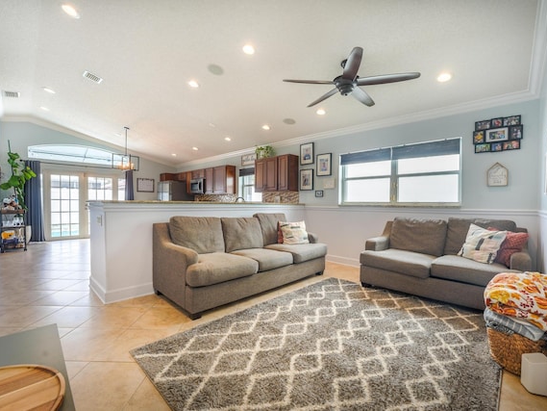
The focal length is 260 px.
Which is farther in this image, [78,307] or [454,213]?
[454,213]

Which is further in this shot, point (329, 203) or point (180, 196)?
point (180, 196)

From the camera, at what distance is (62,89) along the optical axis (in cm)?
480

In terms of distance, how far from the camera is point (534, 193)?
3.03 meters

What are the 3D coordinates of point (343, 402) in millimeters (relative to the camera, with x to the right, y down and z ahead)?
(383, 1074, 1400)

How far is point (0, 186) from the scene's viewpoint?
5.93 metres

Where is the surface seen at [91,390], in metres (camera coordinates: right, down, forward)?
(-1.05, 1.07, 1.50)

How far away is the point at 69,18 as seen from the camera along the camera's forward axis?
298cm

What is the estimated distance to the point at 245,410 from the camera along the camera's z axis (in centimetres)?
135

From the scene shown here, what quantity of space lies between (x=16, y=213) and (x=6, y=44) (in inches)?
158

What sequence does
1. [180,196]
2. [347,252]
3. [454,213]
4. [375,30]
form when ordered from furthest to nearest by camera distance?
[180,196] → [347,252] → [454,213] → [375,30]

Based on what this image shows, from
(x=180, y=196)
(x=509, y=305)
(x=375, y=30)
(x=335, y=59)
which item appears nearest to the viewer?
(x=509, y=305)

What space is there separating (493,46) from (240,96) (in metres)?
3.14

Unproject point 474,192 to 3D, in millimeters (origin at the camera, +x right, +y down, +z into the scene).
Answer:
(2688, -167, 3425)

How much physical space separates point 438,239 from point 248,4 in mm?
3416

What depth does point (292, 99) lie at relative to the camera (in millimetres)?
4002

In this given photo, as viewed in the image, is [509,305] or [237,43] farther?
[237,43]

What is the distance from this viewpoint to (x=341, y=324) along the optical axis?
7.51ft

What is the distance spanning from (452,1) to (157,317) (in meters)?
3.79

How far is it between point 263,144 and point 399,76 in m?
3.94

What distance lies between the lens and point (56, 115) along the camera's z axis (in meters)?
6.28

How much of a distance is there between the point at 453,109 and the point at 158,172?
338 inches

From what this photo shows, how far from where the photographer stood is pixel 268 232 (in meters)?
3.88
